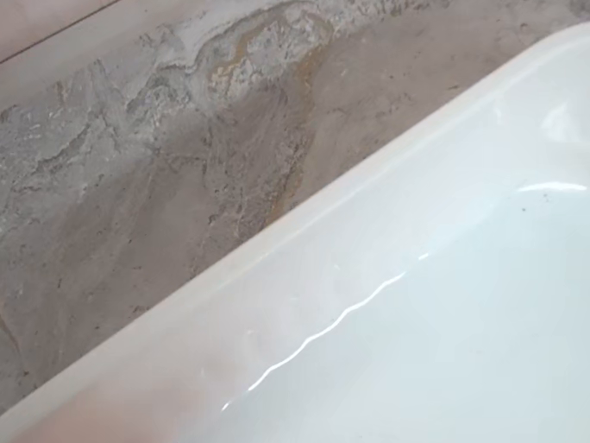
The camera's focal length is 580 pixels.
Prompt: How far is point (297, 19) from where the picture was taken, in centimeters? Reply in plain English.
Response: The range from the camera to point (297, 19) is 23.6 cm.

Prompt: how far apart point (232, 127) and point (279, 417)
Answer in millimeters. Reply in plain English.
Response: The real-world distance between point (232, 127) and point (279, 417) is approximately 100 mm.

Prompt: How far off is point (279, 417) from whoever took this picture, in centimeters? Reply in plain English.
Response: Measured from the camera, point (279, 417) is 17.7 cm away.

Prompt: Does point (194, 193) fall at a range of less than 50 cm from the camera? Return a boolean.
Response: True

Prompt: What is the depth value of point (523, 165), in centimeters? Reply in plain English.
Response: From where the picture was taken, point (523, 165) is about 18.9 cm away.

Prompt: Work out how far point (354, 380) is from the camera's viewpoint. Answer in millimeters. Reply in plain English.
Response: The camera sees point (354, 380) at a depth of 181 mm.

